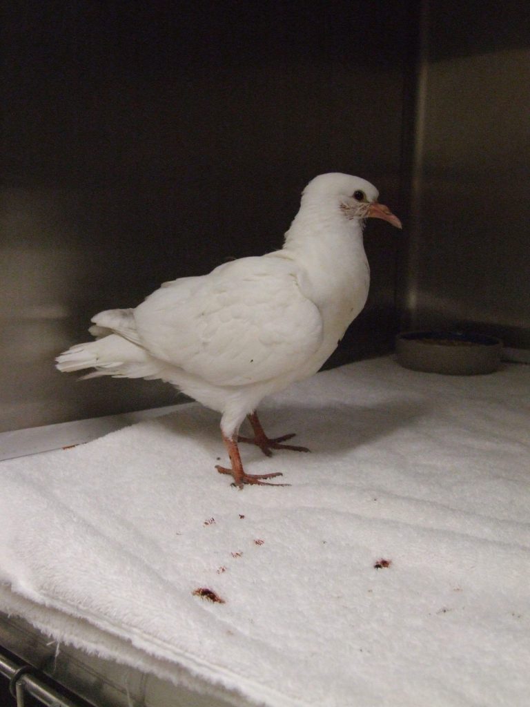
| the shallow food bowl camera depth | 1139 millimeters |
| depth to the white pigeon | 837 millimeters |
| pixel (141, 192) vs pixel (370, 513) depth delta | 176 millimeters |
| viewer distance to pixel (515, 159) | 1171 millimeters |
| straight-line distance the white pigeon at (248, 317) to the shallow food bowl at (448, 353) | 368 millimeters |
